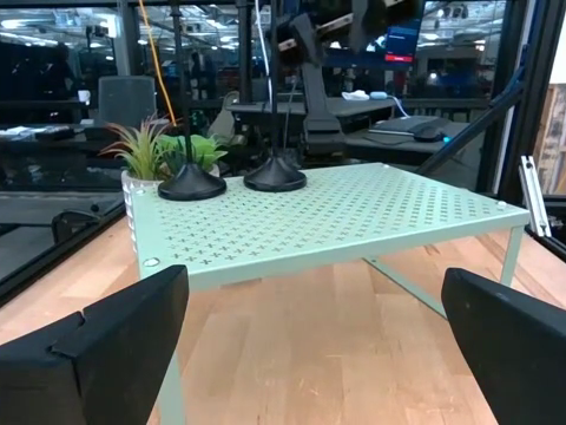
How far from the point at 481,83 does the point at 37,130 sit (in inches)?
136.63

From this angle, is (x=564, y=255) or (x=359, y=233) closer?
(x=359, y=233)

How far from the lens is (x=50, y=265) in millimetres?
510

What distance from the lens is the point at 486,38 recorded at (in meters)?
3.290

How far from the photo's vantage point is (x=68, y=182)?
11.490 ft

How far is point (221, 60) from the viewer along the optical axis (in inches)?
133.48

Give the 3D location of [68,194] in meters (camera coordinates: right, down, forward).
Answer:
(-2.002, -0.170, 3.528)

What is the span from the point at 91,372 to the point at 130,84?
131.60 inches

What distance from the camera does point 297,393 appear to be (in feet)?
1.031

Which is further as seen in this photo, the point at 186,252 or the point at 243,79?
the point at 243,79

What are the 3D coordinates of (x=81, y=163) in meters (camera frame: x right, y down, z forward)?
(-1.836, -0.446, 3.450)

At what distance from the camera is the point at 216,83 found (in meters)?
3.439

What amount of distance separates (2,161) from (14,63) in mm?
899

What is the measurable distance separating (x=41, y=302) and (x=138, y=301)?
0.441m

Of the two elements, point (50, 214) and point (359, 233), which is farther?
point (50, 214)

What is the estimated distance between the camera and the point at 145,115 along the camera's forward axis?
2.981m

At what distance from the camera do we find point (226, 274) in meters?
0.233

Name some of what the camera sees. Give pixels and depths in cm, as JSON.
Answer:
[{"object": "shelf", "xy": [347, 218], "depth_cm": 31.5}]
